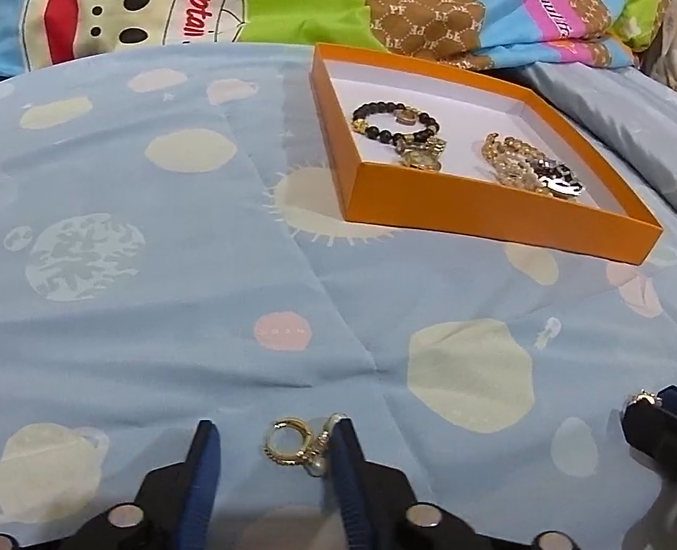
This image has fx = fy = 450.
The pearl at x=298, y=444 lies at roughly twelve centimetres from the camera.
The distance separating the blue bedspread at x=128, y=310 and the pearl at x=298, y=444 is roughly eight centimetres.
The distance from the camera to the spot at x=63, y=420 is eleven centimetres.
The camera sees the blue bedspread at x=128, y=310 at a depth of fourteen centimetres.
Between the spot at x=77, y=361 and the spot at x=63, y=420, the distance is two centimetres.
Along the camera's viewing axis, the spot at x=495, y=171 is twenty-eight centimetres out.
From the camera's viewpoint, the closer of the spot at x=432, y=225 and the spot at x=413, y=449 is the spot at x=413, y=449.
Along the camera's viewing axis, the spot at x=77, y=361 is thirteen centimetres out.
